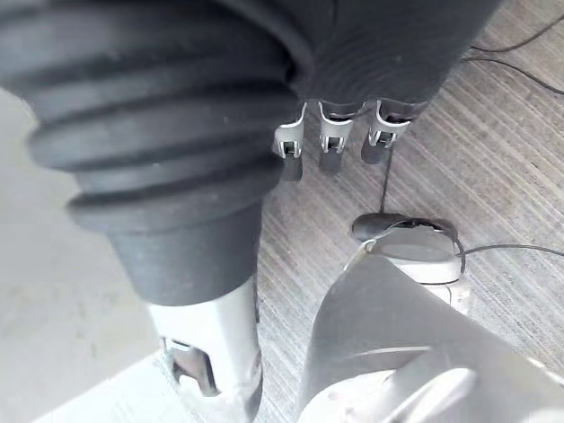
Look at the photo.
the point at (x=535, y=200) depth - 56.0 centimeters
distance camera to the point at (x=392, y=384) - 8.3 centimeters
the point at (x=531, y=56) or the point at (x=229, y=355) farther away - the point at (x=531, y=56)
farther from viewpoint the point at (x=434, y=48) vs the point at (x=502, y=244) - the point at (x=502, y=244)
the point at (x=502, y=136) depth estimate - 56.9 centimeters
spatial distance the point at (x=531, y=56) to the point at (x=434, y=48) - 70.4 centimeters
